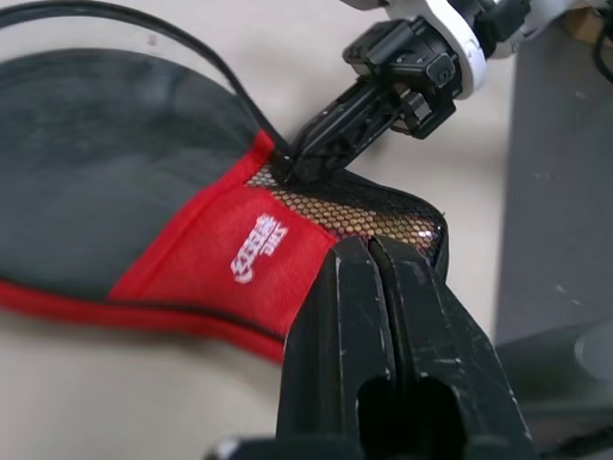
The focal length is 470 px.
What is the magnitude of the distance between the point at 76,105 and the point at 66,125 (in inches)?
0.55

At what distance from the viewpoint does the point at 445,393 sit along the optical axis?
59 mm

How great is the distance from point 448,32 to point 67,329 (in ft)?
0.691

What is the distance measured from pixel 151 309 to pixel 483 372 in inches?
6.20

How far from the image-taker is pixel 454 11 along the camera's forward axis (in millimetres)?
218

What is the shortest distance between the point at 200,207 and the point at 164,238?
0.022 meters

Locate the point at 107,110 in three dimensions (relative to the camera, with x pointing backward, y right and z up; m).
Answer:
(-0.245, -0.103, 0.062)

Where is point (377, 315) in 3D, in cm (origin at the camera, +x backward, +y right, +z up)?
(-6.7, 1.0, -1.2)

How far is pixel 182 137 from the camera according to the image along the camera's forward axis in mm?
250

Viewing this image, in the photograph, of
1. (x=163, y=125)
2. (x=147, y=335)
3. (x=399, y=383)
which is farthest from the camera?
(x=163, y=125)

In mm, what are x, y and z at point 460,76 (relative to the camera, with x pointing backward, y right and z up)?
(-227, 76, 76)

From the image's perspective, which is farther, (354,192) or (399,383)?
(354,192)

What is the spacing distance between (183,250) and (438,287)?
15.4cm

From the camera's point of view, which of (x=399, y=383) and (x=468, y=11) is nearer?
(x=399, y=383)

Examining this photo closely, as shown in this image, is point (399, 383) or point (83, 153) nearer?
point (399, 383)

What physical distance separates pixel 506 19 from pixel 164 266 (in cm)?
20.2

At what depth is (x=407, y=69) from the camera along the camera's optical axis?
0.216 metres

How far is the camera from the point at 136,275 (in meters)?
0.200

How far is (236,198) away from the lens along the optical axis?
0.748 feet

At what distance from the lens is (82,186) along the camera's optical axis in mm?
222

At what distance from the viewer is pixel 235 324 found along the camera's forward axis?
19.6 cm

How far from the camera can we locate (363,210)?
0.236 meters

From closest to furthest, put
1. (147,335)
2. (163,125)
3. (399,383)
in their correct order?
(399,383), (147,335), (163,125)
